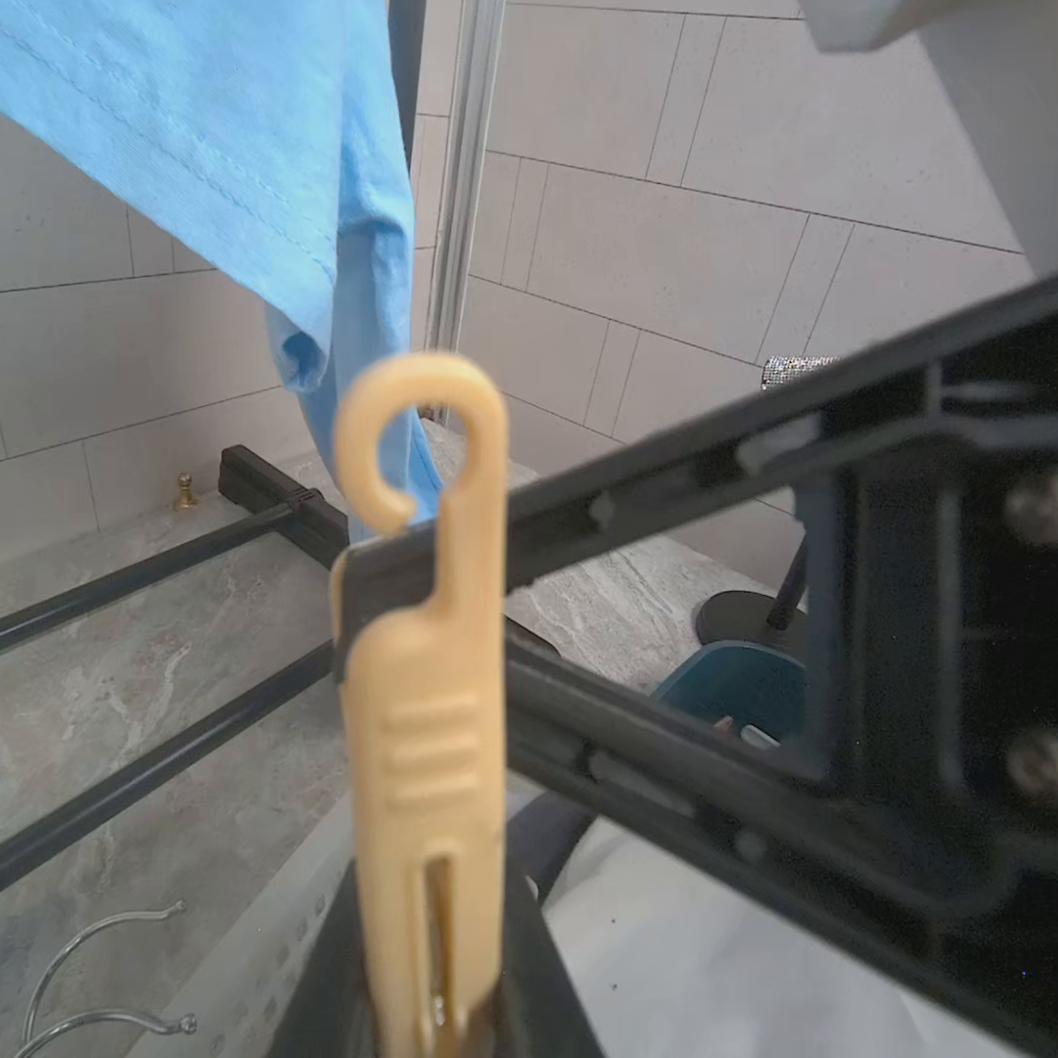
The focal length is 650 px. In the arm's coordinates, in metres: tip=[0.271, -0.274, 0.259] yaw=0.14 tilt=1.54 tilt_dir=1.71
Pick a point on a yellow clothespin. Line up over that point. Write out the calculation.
Yellow clothespin: at (437, 925)
Going straight down, the gripper lands at: (434, 871)
Error right in the picture ≈ -0.002 m
Error up in the picture ≈ -0.020 m
Picture right, in the arm's axes = (cos(yaw), sin(yaw)) = (cos(0.14), sin(0.14)) = (0.990, 0.140)
Picture up, in the arm's axes = (-sin(yaw), cos(yaw)) = (-0.140, 0.990)
Move = error right · picture right + error up · picture up = -0.002 · (0.990, 0.140) + (-0.020) · (-0.140, 0.990) = (0.001, -0.020) m
Goal = tip + move = (0.271, -0.274) + (0.001, -0.020) = (0.272, -0.294) m
Length of the move = √(0.001² + (-0.020)²) = 0.02002 m
Lined up already (within 0.02 m)? 0.02002 ≥ 0.02, so no
